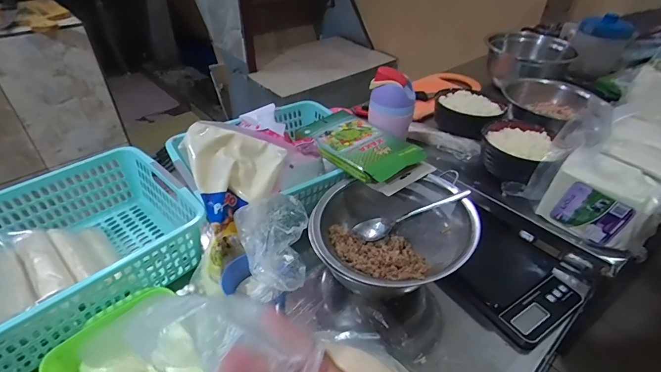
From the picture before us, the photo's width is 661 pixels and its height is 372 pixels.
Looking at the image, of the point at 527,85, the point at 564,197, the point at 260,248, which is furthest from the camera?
the point at 527,85

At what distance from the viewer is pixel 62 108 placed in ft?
3.621

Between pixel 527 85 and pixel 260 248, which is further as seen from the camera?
pixel 527 85

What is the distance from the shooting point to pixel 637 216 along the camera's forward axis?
1.544 feet

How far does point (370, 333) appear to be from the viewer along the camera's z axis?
456 mm

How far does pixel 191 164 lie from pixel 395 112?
1.125ft

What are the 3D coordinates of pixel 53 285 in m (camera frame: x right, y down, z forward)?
(-0.335, 0.121, 0.436)

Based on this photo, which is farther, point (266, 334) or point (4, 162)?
point (4, 162)

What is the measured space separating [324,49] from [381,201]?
1.575m

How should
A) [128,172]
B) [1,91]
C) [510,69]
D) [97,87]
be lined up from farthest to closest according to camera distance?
1. [97,87]
2. [1,91]
3. [510,69]
4. [128,172]

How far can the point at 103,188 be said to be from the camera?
591 mm

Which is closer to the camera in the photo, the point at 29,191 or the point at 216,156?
the point at 216,156

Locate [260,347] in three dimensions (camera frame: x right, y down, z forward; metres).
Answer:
(-0.048, 0.111, 0.247)

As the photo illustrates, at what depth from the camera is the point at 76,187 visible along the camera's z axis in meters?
0.564

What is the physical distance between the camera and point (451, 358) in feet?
1.449

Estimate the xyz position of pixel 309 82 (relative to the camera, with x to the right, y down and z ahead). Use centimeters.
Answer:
(-9.2, -45.2, 157.9)

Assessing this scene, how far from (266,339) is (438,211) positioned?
351 mm

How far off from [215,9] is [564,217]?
5.278 feet

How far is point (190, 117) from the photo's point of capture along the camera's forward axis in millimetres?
2209

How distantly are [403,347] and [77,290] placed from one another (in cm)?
39.3

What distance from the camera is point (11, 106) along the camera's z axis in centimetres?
101.7

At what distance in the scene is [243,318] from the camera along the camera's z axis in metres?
0.250

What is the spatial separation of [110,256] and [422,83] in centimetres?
91.0
